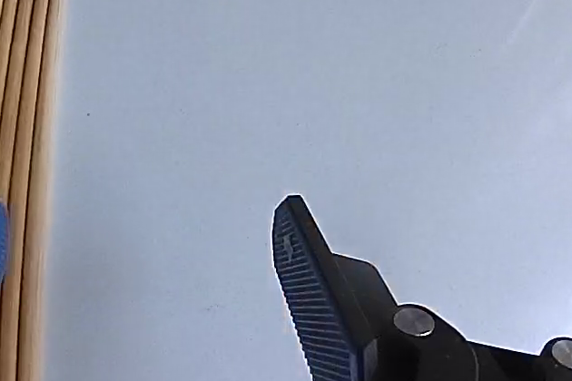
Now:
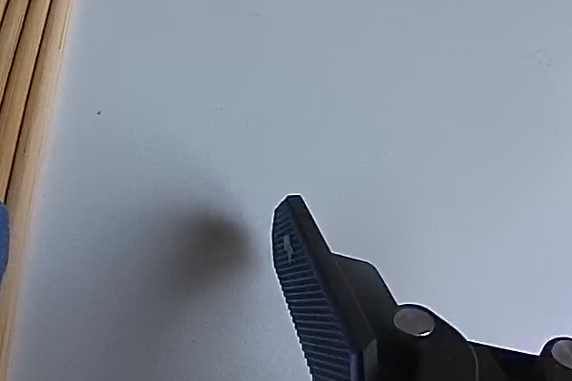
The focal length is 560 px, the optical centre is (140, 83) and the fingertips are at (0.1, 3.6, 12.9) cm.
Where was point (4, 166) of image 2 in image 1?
[23, 180]
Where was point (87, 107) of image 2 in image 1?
[79, 113]
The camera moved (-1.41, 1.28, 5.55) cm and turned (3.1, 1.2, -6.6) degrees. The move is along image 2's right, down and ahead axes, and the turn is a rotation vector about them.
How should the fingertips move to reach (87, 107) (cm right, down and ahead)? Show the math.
Same point in image 1: (79, 113)
Lens distortion: small
Without the rotation = (79, 113) rotated by (-3.1, -1.2, 6.6) degrees = (62, 136)
Parallax in y = 136 − 107 = 29 px
Pixels from centre = 136 − 83 = 53 px
Depth = (focal length × move down − pixels from centre × move ahead) / parallax = (560 × 1.28 − 53 × 5.55) / 29 = (716.8 − 294.15) / 29 = 422.65 / 29 = 14.6 cm
Right of the camera = (x − centre x) × depth / focal length = (87 − 140) × 14.6 / 560 = -1.4 cm
Down from the camera = (y − centre y) × depth / focal length = (107 − 83) × 14.6 / 560 = 0.6 cm
Offset = (right, down, depth) − fingertips = (-1.4, 0.6, 14.6) − (0.1, 3.6, 12.9) = (-1.5, -3.0, 1.7) cm
If I closed now, would that point be between the fingertips? no
